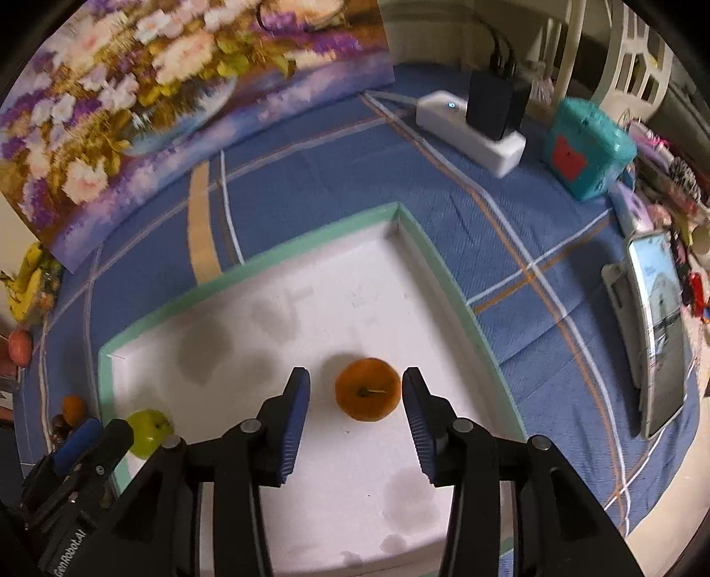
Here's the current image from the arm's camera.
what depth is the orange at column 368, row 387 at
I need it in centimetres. 13.3 cm
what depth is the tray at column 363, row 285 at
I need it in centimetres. 18.4 cm
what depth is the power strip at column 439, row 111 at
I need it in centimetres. 21.2 cm
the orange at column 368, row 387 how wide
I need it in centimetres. 3.4 cm
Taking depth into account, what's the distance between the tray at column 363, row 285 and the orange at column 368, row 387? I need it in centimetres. 7.5 cm
